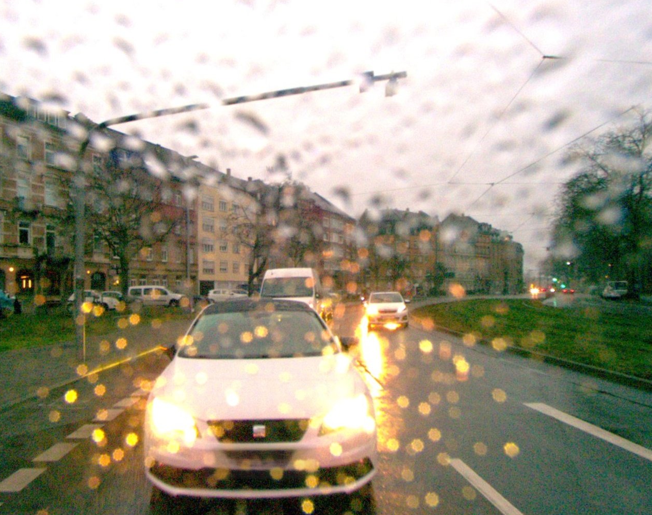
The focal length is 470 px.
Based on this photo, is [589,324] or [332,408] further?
[589,324]

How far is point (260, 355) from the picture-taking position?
6061 millimetres

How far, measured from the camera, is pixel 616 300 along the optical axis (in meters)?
49.4

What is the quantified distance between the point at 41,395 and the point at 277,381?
5.67 m

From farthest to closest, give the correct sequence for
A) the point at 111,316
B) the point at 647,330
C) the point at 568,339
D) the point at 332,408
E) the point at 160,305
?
the point at 160,305 → the point at 111,316 → the point at 647,330 → the point at 568,339 → the point at 332,408

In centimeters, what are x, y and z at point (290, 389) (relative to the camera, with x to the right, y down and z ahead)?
(-31, 103, 358)

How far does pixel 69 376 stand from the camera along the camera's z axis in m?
8.50

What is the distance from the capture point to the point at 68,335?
15153 millimetres

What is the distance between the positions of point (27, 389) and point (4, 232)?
34603 mm

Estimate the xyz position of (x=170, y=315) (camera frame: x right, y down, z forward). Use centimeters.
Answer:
(-940, 343, 2634)

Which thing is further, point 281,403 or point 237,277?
point 237,277

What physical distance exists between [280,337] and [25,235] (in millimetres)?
46396

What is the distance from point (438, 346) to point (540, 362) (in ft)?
11.8

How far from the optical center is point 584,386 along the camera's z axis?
8095 millimetres

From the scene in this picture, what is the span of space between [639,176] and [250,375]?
5582 cm

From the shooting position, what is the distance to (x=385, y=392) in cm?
759

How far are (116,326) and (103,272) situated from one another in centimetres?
2733

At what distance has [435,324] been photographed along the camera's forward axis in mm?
19377

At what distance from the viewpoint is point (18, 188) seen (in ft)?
117

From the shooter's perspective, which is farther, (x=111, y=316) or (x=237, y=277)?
(x=237, y=277)

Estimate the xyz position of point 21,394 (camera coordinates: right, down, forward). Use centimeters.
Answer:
(-517, 229, 698)

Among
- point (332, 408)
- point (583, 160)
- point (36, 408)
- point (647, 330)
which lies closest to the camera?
point (332, 408)

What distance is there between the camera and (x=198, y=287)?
56604 millimetres
